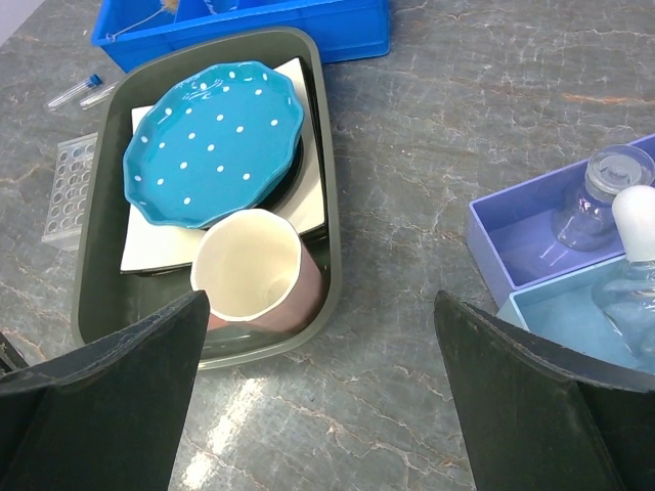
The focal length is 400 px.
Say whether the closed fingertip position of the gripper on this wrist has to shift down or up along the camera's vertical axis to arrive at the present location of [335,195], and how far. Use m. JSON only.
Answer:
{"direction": "up", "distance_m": 0.064}

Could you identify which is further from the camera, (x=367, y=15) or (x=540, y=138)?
(x=367, y=15)

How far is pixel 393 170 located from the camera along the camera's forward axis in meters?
0.406

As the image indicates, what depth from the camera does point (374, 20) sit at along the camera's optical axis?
416 mm

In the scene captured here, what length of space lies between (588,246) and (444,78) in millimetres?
229

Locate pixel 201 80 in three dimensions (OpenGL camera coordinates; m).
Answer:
(-0.137, 0.183, -0.437)

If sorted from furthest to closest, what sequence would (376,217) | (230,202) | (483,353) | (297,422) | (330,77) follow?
(330,77)
(376,217)
(230,202)
(297,422)
(483,353)

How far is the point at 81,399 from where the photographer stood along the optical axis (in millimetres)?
72

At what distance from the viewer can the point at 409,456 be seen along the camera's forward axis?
1.030 ft

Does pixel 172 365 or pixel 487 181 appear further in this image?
pixel 487 181

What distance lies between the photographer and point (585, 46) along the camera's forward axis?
1.324 feet

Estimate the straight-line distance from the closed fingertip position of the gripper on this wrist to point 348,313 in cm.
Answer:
22.2

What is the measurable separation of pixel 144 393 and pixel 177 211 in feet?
1.013

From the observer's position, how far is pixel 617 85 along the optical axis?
0.381 meters

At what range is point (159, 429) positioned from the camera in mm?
105

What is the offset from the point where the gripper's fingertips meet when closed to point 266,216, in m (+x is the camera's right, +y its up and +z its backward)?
(-0.040, 0.042, -0.139)

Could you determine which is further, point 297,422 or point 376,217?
point 376,217

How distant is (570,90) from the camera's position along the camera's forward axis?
1.281 ft

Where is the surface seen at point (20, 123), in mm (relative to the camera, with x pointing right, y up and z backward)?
(-445, 180, -578)

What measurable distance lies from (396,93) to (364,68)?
0.181ft

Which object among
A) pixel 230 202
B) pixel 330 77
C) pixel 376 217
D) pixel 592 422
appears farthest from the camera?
pixel 330 77

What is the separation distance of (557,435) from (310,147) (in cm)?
35.6

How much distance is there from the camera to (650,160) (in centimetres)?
25.9

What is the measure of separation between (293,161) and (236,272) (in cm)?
12.2

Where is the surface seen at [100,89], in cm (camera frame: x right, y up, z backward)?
(-31.9, 22.3, -56.2)

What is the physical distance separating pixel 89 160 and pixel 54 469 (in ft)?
1.602

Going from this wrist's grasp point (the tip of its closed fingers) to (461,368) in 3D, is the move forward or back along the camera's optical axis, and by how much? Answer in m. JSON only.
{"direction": "back", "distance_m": 0.027}
